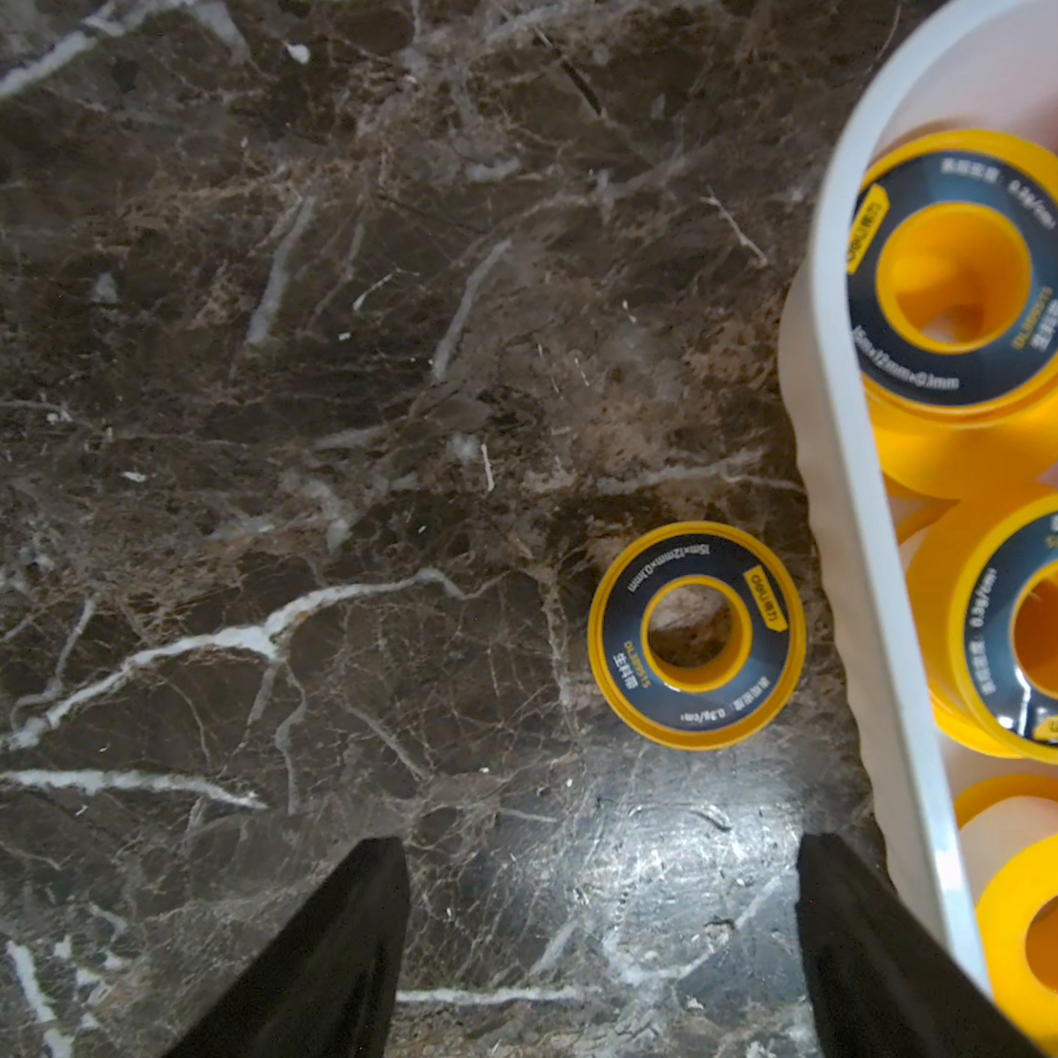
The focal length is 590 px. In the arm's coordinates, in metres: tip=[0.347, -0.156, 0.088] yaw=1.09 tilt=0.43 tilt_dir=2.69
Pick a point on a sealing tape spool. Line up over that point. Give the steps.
Sealing tape spool: at (701, 707)
Where the gripper would land: (601, 702)
Error right in the picture ≈ 0.026 m
Error up in the picture ≈ 0.004 m
Picture right, in the arm's axes = (cos(yaw), sin(yaw)) = (cos(1.09), sin(1.09)) = (0.462, 0.887)
Picture up, in the arm's axes = (-sin(yaw), cos(yaw)) = (-0.887, 0.462)
Move = error right · picture right + error up · picture up = 0.026 · (0.462, 0.887) + 0.004 · (-0.887, 0.462) = (0.008, 0.025) m
New position = tip + move = (0.347, -0.156) + (0.008, 0.025) = (0.355, -0.131) m
Length of the move = √(0.008² + 0.025²) = 0.026 m
Already lined up (within 0.02 m)? 0.026 ≥ 0.02, so no
